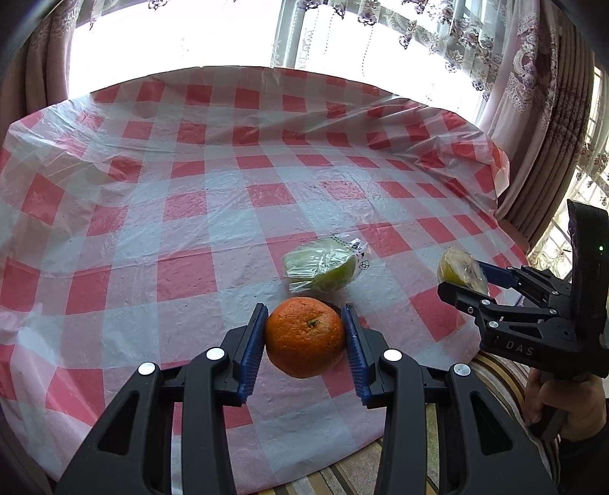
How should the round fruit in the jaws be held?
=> Gently but firmly, without squashing it
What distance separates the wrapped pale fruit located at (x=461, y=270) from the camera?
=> 16.8 cm
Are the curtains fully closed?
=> No, the heavy curtains are drawn aside, letting in light.
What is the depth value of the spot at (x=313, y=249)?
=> 19.4 cm
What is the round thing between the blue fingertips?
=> An orange
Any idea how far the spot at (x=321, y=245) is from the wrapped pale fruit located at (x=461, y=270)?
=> 12.5 cm
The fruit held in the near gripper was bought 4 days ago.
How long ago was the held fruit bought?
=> It was bought 4 days ago.
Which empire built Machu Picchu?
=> Machu Picchu was built by the Inca Empire.
